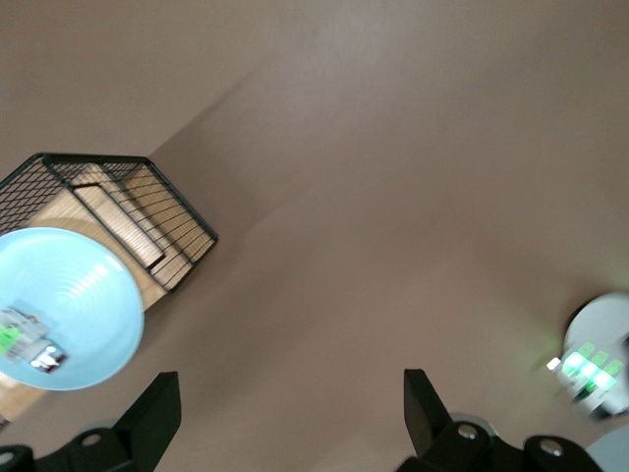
The Euclidean distance from the gripper fingertips to the plate seen at 79,295 is 34 centimetres.
For the fingers to line up with the button seen at 25,339, the hand should shift 29 centimetres to the left.
Looking down the gripper's axis, the fingertips are behind the button seen at 25,339 by 22 centimetres.
